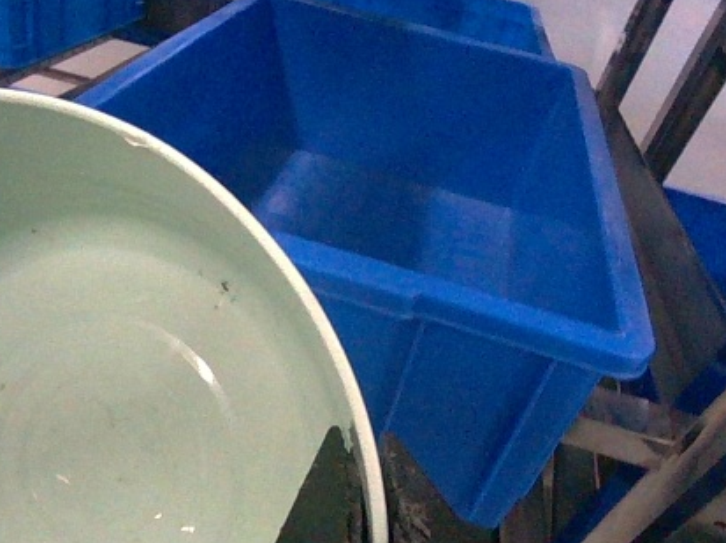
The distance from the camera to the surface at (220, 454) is 12.3 centimeters.
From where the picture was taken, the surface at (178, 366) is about 12.5 centimeters away.
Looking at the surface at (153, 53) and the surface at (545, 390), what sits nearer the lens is the surface at (545, 390).
